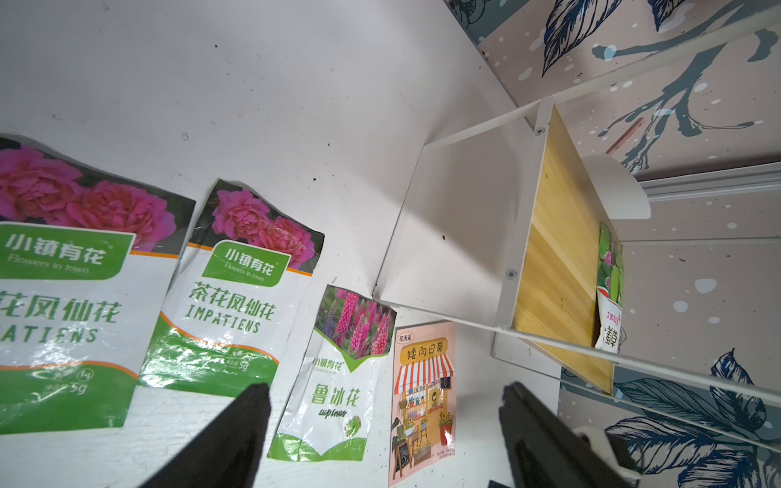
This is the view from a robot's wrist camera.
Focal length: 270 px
How far is the seed bag @ [93, 231] from my fingertips? A rough figure will do. Answer: It measures 207 mm.
